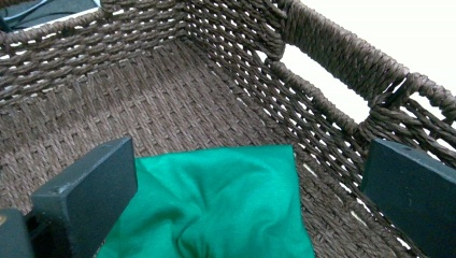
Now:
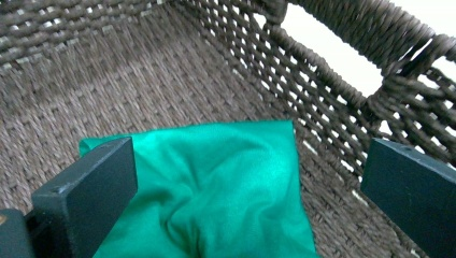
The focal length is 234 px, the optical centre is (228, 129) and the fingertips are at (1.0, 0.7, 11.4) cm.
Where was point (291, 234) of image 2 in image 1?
[294, 252]
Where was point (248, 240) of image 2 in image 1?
[253, 255]
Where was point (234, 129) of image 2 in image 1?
[240, 153]
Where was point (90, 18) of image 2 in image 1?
[109, 53]
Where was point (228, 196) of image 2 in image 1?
[234, 214]
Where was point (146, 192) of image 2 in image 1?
[160, 211]
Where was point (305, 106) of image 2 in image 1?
[304, 132]
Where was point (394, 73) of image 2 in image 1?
[378, 105]
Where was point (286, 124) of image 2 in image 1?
[287, 148]
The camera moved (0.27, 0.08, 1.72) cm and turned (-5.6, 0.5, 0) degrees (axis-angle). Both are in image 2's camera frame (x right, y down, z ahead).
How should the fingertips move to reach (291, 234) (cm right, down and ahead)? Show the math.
In image 1: (294, 252)
Lens distortion: small
With the camera's turn undone = (294, 252) rotated by (5.6, -0.5, 0) degrees = (289, 224)
Disparity in y = 224 − 234 = -10 px
Pixels from centre = 224 − 129 = 95 px
Depth = (focal length × move down − pixels from centre × move ahead) ÷ disparity = (234 × 0.08 − 95 × 1.72) ÷ (-10) = (18.72 − 163.4) ÷ (-10) = -144.68 ÷ (-10) = 14.5 cm
Right of the camera ≈ 4.0 cm
Down from the camera ≈ 6.6 cm
Offset = (right, down, depth) − fingertips = (4.0, 6.6, 14.5) − (1.0, 0.7, 11.4) = (3.0, 5.9, 3.1) cm
Between the fingers? no
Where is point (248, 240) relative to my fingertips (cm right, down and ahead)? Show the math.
In image 1: (253, 255)
Lens distortion: small
With the camera's turn undone = (253, 255) rotated by (5.6, -0.5, 0) degrees = (250, 227)
Disparity in y = 227 − 240 = -13 px
Pixels from centre = 227 − 129 = 98 px
Depth = (focal length × move down − pixels from centre × move ahead) ÷ disparity = (234 × 0.08 − 98 × 1.72) ÷ (-13) = (18.72 − 168.56) ÷ (-13) = -149.84 ÷ (-13) = 11.5 cm
Right of the camera = (x − centre x) × depth ÷ focal length = (248 − 228) × 11.5 ÷ 234 = 1.0 cm
Down from the camera = (y − centre y) × depth ÷ focal length = (240 − 129) × 11.5 ÷ 234 = 5.5 cm
Offset = (right, down, depth) − fingertips = (1.0, 5.5, 11.5) − (1.0, 0.7, 11.4) = (0.0, 4.8, 0.1) cm
Between the fingers? no
